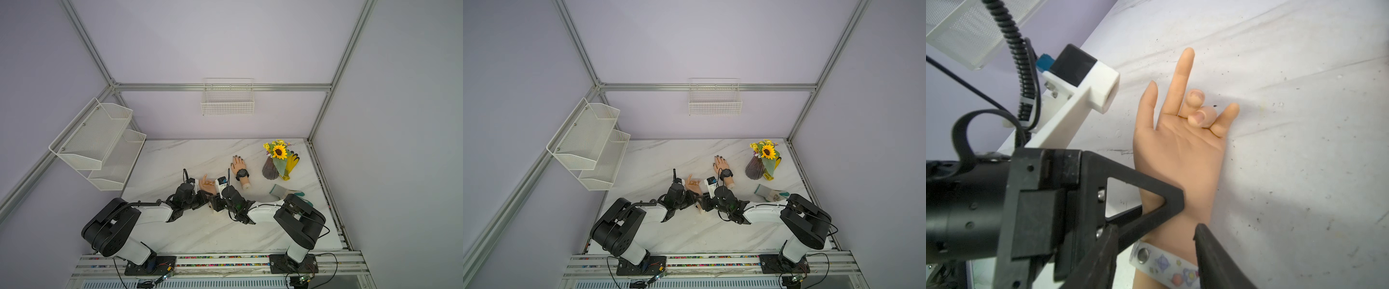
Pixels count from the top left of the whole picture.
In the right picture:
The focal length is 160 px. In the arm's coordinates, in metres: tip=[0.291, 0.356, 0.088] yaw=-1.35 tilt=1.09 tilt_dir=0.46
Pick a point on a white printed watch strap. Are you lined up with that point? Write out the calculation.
White printed watch strap: pixel (1164, 265)
Spot straight below the gripper: (1176, 239)
Gap right in the image ≈ -0.007 m
Gap up in the image ≈ -0.015 m
Image right, in the arm's axes = (cos(yaw), sin(yaw)) = (cos(-1.35), sin(-1.35)) = (0.219, -0.976)
Image up, in the arm's axes = (-sin(yaw), cos(yaw)) = (0.976, 0.219)
Move = gap right × image right + gap up × image up = -0.007 × (0.219, -0.976) + (-0.015) × (0.976, 0.219) = (-0.016, 0.004) m
Target = tip + move = (0.291, 0.356) + (-0.016, 0.004) = (0.275, 0.360) m
Distance to move = √((-0.016)² + 0.004²) = 0.016 m
Lined up (within 0.02 m)? 0.016 < 0.02, so yes
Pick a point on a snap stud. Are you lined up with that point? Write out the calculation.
Snap stud: pixel (1143, 253)
Spot straight below the gripper: (1176, 239)
Gap right in the image ≈ -0.022 m
Gap up in the image ≈ -0.008 m
Image right, in the arm's axes = (cos(yaw), sin(yaw)) = (cos(-1.35), sin(-1.35)) = (0.219, -0.976)
Image up, in the arm's axes = (-sin(yaw), cos(yaw)) = (0.976, 0.219)
Move = gap right × image right + gap up × image up = -0.022 × (0.219, -0.976) + (-0.008) × (0.976, 0.219) = (-0.013, 0.020) m
Target = tip + move = (0.291, 0.356) + (-0.013, 0.020) = (0.278, 0.376) m
Distance to move = √((-0.013)² + 0.020²) = 0.024 m
Lined up (within 0.02 m)? 0.024 ≥ 0.02, so no
